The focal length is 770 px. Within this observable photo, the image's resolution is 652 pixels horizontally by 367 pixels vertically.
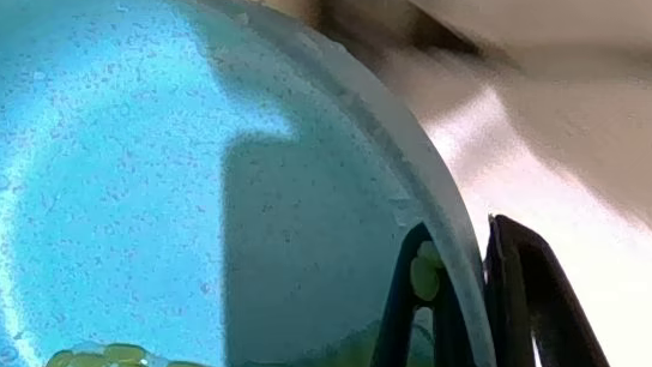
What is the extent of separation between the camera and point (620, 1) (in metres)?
0.426

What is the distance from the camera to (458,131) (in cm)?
43.6

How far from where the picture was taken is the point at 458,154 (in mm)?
433

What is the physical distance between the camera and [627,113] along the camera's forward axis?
418 millimetres

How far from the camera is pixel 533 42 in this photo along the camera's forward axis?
0.435 metres

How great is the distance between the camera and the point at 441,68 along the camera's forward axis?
1.452 ft

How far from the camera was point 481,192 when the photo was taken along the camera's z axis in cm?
43.0
